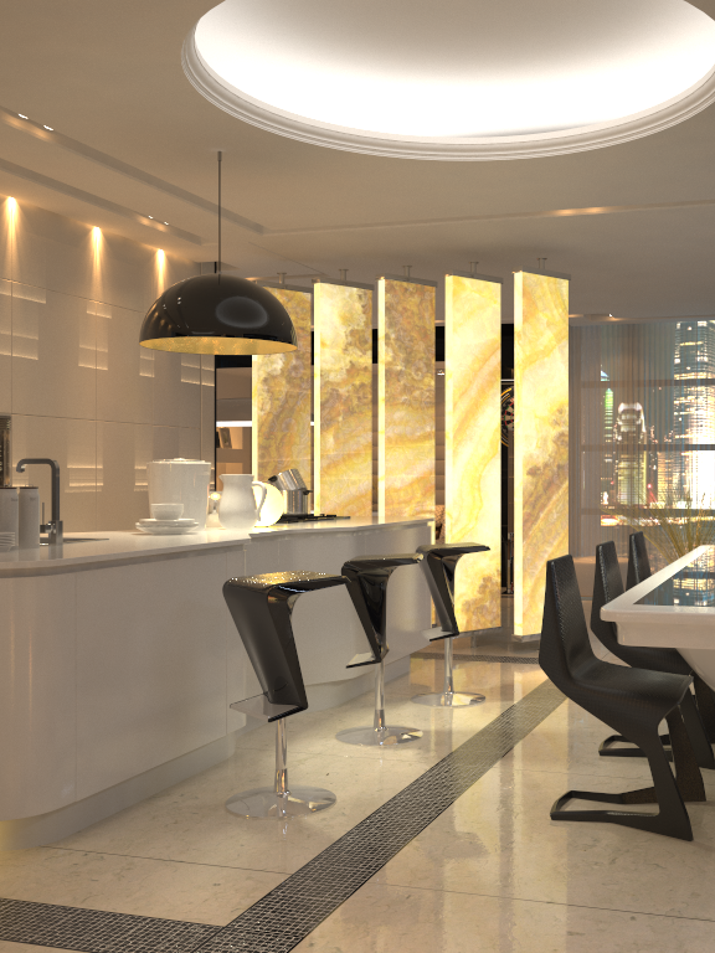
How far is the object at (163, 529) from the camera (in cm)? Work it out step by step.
Edge pixels: (136, 526), (199, 527)
Real size ≈ 27.1 cm
Size in the image = √((199 - 136)² + (527 - 526)²) = 63 px
Focal length ≈ 1100 px
Distance from the camera = focal length × real size / size in the image = 1100 × 27.1 / 63 = 473.2 cm
